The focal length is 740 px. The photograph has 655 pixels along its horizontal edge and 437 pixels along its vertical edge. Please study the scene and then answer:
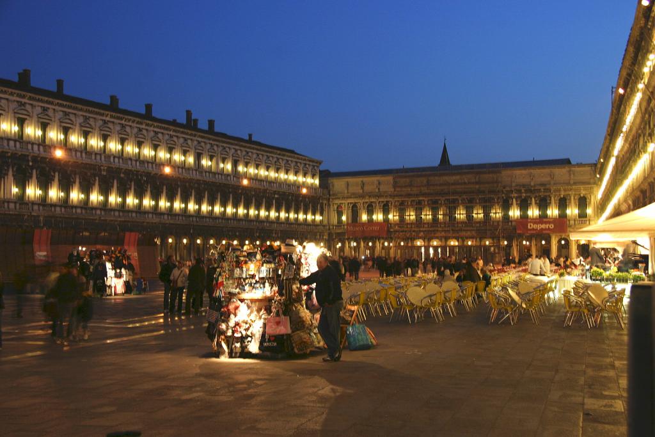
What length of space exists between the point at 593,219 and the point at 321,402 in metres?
63.7

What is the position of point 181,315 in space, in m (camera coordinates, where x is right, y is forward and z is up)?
(-3.84, 19.39, -2.55)

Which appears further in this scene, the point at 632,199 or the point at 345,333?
the point at 632,199

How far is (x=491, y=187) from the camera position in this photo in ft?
228

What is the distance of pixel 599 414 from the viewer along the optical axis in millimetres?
7137

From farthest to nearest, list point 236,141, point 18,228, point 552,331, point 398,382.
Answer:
point 236,141 > point 18,228 > point 552,331 > point 398,382

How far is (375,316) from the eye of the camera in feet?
61.2

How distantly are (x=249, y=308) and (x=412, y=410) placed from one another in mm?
4695

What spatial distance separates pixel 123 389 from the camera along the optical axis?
8516 millimetres

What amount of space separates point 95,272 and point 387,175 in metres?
50.4

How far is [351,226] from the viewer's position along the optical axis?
2857 inches

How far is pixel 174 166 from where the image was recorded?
58562 millimetres

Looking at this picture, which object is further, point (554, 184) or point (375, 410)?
point (554, 184)

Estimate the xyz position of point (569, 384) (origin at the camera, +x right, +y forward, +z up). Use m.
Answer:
(2.86, 8.70, -1.97)

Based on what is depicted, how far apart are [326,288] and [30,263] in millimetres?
28565

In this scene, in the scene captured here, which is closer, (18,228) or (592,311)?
(592,311)

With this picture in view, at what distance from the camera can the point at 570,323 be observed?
51.0 feet

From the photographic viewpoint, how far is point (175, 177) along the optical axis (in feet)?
192

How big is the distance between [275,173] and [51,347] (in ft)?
193

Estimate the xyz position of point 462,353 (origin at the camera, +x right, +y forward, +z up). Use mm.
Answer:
(2081, 11367, -2085)

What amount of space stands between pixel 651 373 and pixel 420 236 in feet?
231

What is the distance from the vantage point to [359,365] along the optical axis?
1034 centimetres

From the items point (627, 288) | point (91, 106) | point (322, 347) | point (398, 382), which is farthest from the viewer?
point (91, 106)
